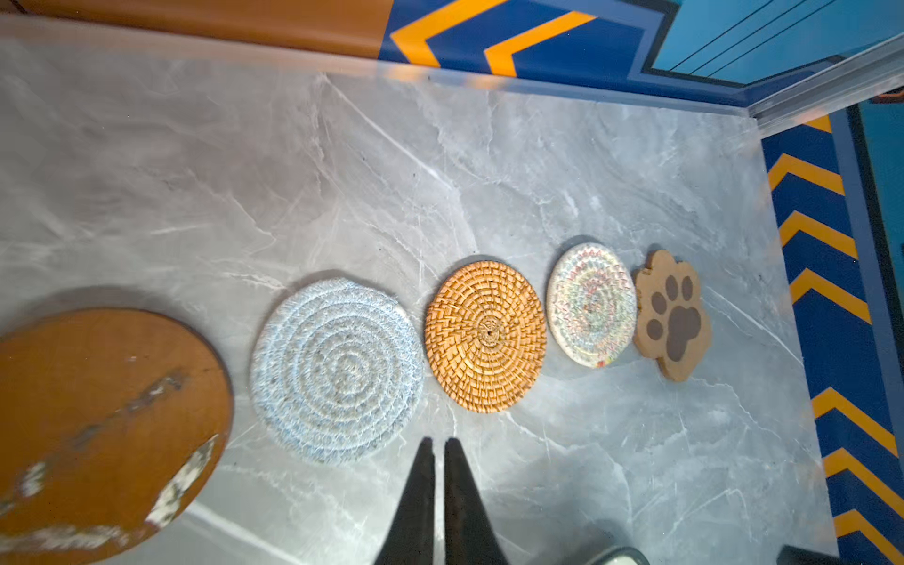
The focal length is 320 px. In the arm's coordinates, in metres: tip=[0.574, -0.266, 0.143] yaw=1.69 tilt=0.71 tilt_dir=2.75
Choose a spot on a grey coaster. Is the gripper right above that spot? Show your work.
Grey coaster: pixel (337, 368)
Going straight down, the gripper lands at: (364, 387)
Offset right in the picture: about -0.017 m
Offset up in the picture: about 0.012 m
Picture right, in the arm's axes = (cos(yaw), sin(yaw)) = (cos(1.69), sin(1.69)) = (-0.119, 0.993)
Picture up, in the arm's axes = (-sin(yaw), cos(yaw)) = (-0.993, -0.119)
Move = offset right * picture right + offset up * picture up = -0.017 * (-0.119, 0.993) + 0.012 * (-0.993, -0.119) = (-0.010, -0.018) m
Goal = tip + move = (0.574, -0.266) + (-0.010, -0.018) = (0.564, -0.284) m
Distance to move = sqrt((-0.010)^2 + (-0.018)^2) = 0.021 m
Lined up (within 0.02 m)? 0.021 >= 0.02, so no
